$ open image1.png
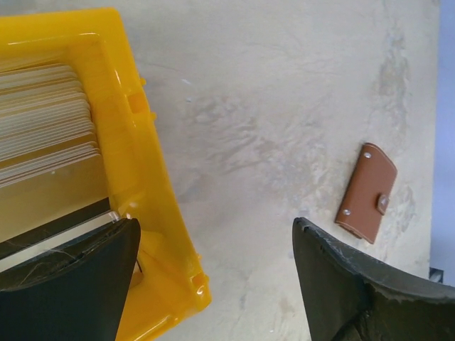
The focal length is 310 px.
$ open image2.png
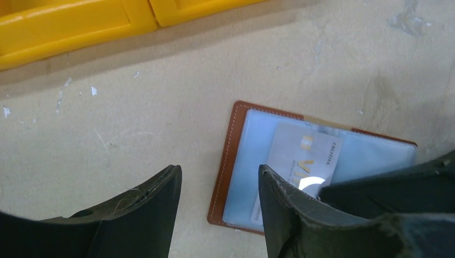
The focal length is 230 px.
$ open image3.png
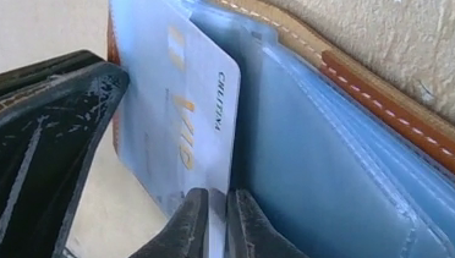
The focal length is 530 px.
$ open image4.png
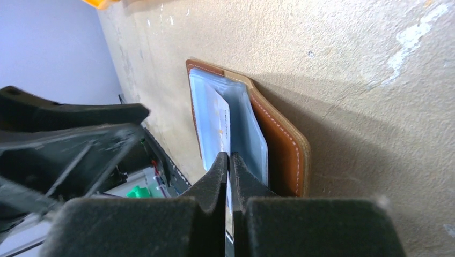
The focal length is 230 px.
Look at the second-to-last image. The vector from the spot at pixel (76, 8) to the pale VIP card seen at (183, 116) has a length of 9.5 cm.
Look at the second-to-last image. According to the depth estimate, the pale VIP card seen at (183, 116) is 15.6 cm from the camera.
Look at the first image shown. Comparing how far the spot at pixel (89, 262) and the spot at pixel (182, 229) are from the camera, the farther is the spot at pixel (182, 229).
